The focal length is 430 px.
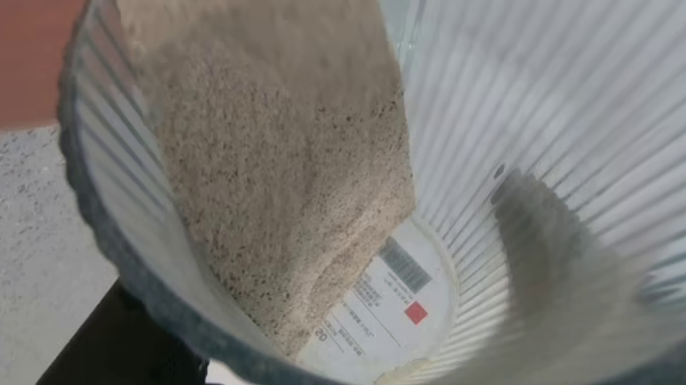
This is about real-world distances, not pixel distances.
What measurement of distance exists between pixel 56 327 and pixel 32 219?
0.26m

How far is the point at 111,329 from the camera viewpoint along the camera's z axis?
72mm

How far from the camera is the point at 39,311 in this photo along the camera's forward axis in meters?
0.38

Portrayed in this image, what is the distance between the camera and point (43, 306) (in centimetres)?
38.2

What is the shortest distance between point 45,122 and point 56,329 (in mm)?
473

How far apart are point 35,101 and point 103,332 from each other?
0.06 meters

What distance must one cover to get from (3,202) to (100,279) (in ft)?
0.85

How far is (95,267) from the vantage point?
419 mm

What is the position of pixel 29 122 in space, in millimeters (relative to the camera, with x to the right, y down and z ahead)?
(-70, -16, 94)

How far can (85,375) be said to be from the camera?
6.6 cm

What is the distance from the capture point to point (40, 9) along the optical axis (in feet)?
0.36

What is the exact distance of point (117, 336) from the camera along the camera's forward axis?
7.2 cm

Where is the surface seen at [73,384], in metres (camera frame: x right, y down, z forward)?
(-0.042, 0.030, 0.065)

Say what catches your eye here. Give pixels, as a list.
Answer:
- powder [267,155]
- cup [573,155]

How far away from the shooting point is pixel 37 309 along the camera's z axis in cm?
37.8
